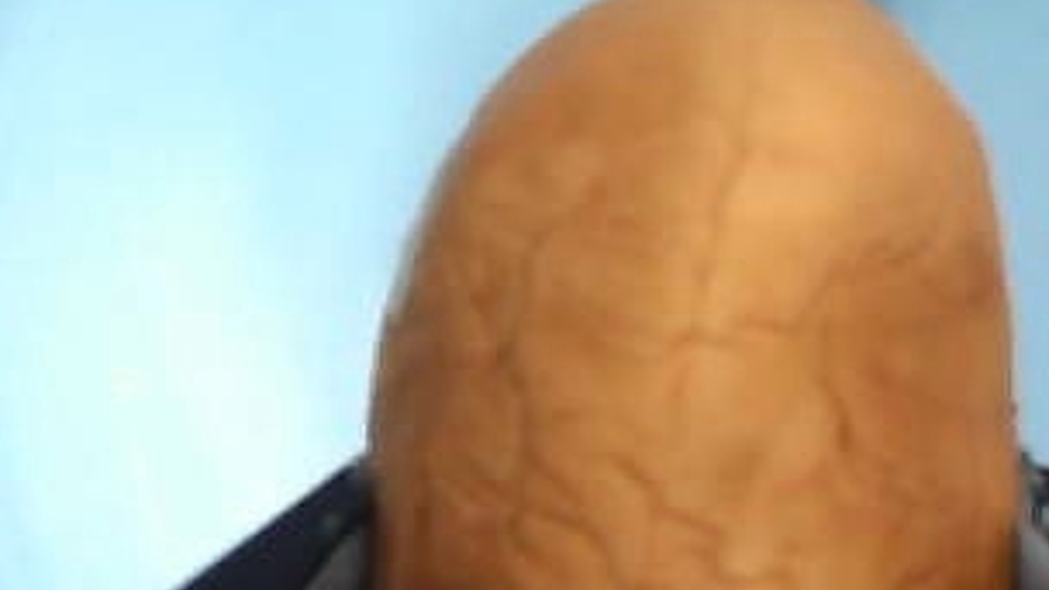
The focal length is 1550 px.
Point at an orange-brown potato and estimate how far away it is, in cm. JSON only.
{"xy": [698, 412], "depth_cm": 10.3}
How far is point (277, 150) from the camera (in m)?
0.165
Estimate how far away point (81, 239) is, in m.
0.167
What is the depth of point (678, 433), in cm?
10.3
